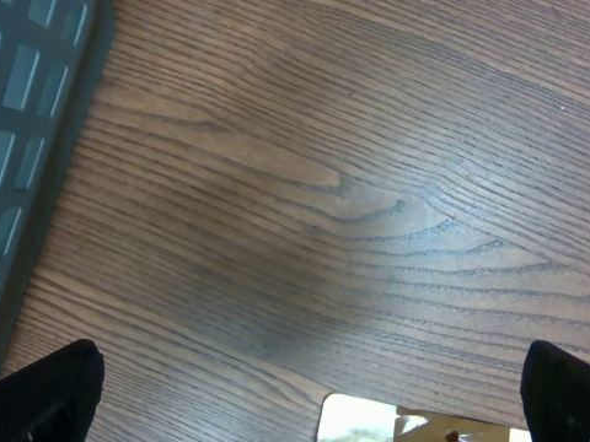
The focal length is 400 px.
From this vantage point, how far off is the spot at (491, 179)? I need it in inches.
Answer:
Its depth is about 9 in.
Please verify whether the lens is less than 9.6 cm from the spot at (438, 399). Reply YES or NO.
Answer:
NO
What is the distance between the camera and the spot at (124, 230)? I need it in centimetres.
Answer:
Around 25 cm.
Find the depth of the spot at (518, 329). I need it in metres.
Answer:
Estimated at 0.23 m.
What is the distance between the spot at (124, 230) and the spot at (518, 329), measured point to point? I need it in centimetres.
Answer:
~25 cm
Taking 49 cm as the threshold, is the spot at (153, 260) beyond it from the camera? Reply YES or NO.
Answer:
NO
